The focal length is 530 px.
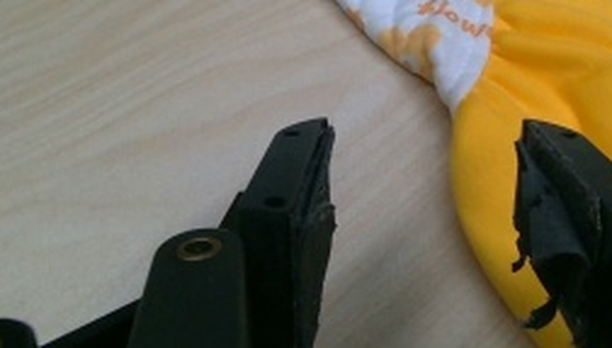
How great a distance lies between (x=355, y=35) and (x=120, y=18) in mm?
73

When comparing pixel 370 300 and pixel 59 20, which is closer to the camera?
pixel 370 300

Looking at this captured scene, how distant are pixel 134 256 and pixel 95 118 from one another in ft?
0.14

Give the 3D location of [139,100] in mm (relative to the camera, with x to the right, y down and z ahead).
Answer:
(-46, -21, 155)

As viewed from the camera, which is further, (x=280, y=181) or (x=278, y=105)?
(x=278, y=105)

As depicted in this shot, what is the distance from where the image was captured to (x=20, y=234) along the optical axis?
138 mm

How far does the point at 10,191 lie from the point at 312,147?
3.59 inches

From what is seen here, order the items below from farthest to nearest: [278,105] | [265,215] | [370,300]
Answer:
[278,105], [370,300], [265,215]

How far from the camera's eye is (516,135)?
0.435ft

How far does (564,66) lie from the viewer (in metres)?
0.14

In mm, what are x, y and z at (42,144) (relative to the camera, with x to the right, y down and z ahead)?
(-68, -8, 149)

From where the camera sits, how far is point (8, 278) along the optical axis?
133mm

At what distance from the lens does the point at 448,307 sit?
12.6 centimetres

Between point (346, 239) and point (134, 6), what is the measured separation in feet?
0.33

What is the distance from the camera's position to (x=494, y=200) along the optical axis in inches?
5.02

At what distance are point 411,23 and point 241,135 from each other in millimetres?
61

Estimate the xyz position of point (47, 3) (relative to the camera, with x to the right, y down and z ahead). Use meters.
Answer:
(-0.079, -0.053, 0.172)

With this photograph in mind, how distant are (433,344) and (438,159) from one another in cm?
4.9

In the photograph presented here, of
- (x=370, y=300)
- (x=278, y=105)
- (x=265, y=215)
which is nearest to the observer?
(x=265, y=215)

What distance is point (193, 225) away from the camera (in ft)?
0.45

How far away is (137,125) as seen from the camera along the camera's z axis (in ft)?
0.50

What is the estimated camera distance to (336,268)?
0.13 m

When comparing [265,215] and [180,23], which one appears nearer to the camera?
[265,215]
